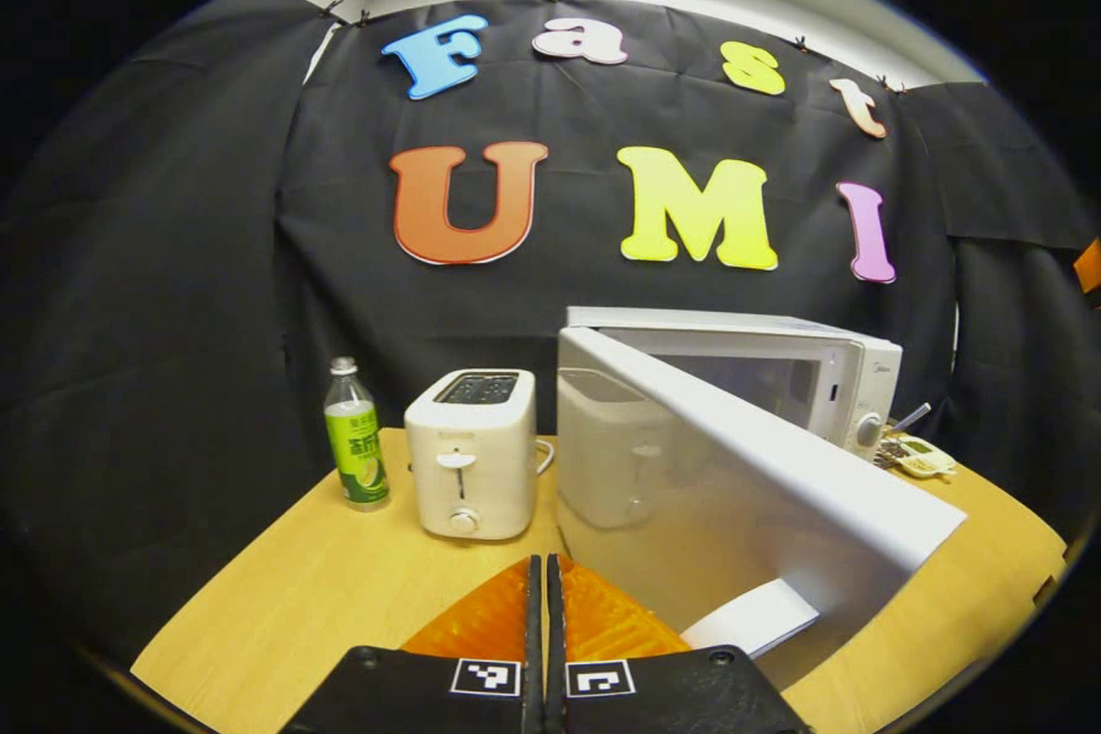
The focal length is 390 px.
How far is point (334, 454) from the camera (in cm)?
38.7
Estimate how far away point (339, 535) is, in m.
0.353
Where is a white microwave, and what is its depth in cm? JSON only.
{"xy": [801, 367], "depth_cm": 40.3}
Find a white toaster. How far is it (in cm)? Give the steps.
Position in the image: (470, 426)
Endpoints: (410, 455), (533, 453)
Apparent size = √((533 - 410)² + (455 - 453)²) = 123 px
Actual size ≈ 11.6 cm
Depth = focal length · actual size / apparent size = 390 · 11.6 / 123 = 36.8 cm
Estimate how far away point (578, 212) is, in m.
0.680
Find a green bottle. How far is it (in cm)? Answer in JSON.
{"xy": [350, 404], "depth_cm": 37.7}
